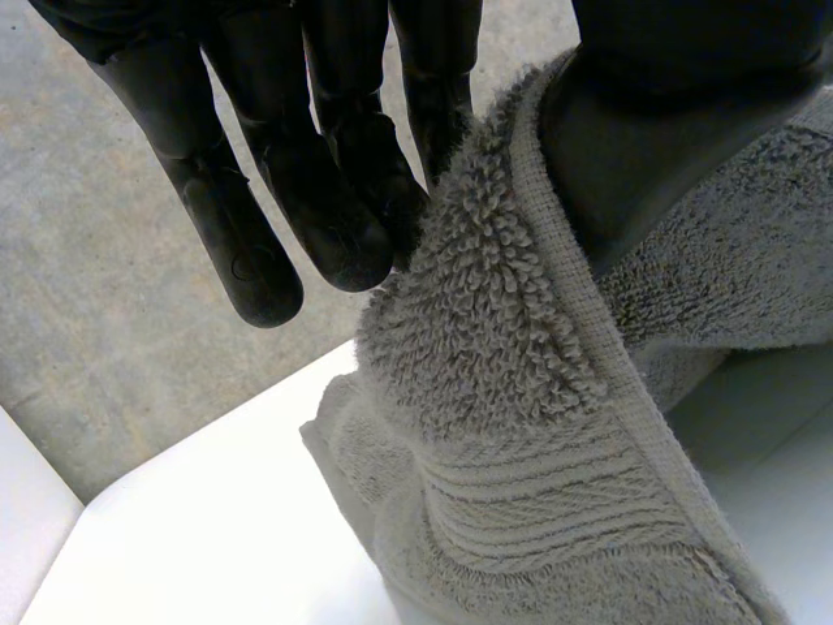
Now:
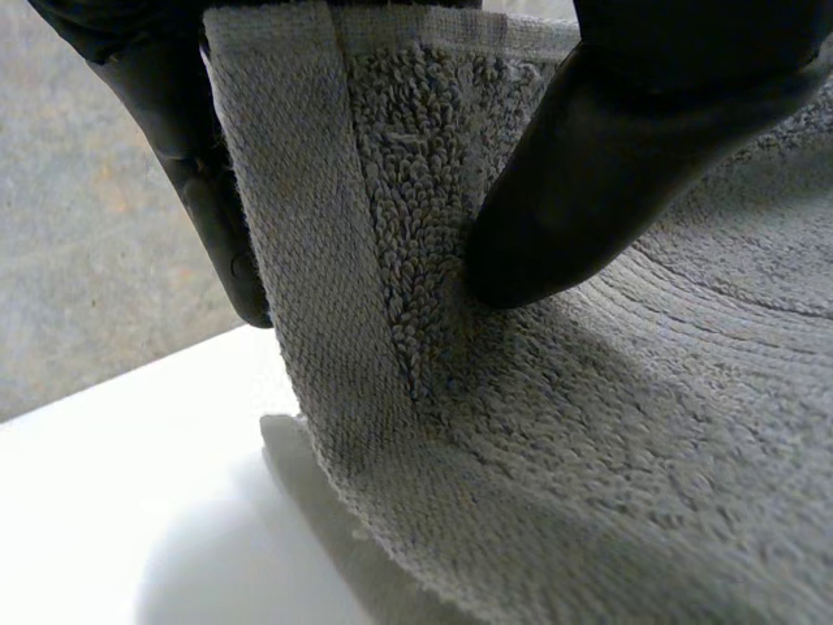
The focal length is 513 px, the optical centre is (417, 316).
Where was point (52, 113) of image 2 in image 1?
[160, 245]
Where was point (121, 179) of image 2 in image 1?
[209, 278]
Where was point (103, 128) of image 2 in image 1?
[193, 247]
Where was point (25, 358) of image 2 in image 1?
[167, 409]
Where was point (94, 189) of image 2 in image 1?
[193, 289]
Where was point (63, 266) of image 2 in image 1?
[181, 344]
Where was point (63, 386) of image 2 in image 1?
[193, 424]
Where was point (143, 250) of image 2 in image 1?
[231, 325]
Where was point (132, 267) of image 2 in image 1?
[225, 337]
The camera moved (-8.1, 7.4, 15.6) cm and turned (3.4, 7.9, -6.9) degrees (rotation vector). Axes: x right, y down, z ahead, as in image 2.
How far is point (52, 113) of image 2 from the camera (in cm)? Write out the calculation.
Same point in image 1: (160, 245)
Lens distortion: small
With the camera's turn undone = (160, 245) rotated by (-3.4, -7.9, 6.9) degrees = (77, 234)
Parallax in y = 234 - 113 = 121 px
Pixels from centre = 234 - 316 = -82 px
Depth = (focal length × move down - pixels from centre × move ahead) / parallax = (513 × 7.4 - (-82) × 15.6) / 121 = (3796.2 - (-1279.2)) / 121 = 5075.4 / 121 = 41.9 cm
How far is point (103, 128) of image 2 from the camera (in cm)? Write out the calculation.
Same point in image 1: (193, 247)
Lens distortion: small
With the camera's turn undone = (193, 247) rotated by (-3.4, -7.9, 6.9) degrees = (114, 241)
Parallax in y = 241 - 128 = 113 px
Pixels from centre = 241 - 316 = -75 px
Depth = (focal length × move down - pixels from centre × move ahead) / parallax = (513 × 7.4 - (-75) × 15.6) / 113 = (3796.2 - (-1170)) / 113 = 4966.2 / 113 = 43.9 cm
